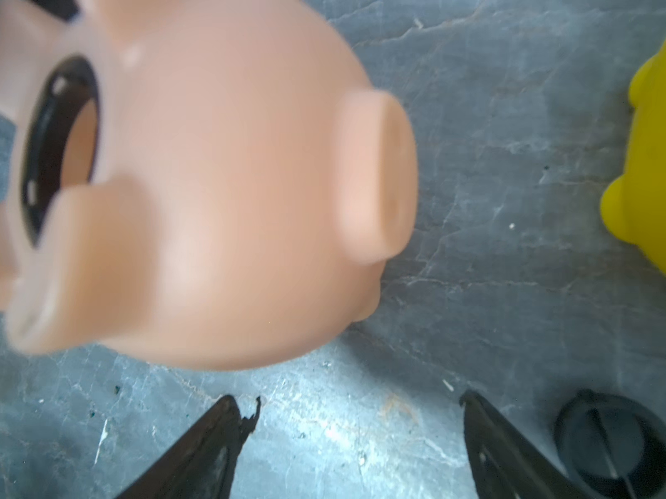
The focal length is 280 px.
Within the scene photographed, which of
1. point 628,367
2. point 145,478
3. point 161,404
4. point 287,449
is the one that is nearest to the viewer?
point 145,478

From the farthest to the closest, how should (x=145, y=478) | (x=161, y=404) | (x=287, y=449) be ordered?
1. (x=161, y=404)
2. (x=287, y=449)
3. (x=145, y=478)

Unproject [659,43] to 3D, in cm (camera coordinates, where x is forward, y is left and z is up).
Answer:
(10.7, -13.5, 7.9)

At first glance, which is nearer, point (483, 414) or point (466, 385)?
point (483, 414)

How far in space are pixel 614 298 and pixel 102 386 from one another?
0.277 metres

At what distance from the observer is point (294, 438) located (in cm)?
14.2

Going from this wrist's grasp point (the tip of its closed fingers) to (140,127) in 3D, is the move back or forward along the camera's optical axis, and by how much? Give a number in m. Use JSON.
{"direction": "back", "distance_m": 0.036}

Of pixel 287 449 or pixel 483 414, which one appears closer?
pixel 483 414

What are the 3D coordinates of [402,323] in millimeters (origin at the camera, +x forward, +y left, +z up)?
(130, -33, -33)

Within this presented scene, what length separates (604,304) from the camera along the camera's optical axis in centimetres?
10.6

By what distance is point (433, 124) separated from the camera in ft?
0.439

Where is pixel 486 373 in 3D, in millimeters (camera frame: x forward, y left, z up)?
(117, -67, -50)

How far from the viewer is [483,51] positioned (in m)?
0.129

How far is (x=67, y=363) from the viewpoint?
198 mm

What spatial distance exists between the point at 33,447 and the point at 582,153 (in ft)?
1.175

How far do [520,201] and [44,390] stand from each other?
310 millimetres

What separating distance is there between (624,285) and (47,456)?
33.6 cm

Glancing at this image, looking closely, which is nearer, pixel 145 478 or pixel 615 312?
pixel 145 478

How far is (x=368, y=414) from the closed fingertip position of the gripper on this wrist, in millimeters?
44

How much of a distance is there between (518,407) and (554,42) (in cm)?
15.1

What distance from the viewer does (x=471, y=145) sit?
0.127 meters

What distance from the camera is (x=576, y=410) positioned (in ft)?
0.334

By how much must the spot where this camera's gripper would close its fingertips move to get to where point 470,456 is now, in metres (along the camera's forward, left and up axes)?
(-0.007, -0.038, -0.012)

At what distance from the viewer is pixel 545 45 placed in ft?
0.395

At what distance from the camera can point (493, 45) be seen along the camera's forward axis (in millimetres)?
128

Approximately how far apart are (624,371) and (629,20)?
0.137 metres

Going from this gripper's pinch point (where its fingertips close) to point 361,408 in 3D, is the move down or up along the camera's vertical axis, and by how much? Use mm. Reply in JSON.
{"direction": "down", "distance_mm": 20}
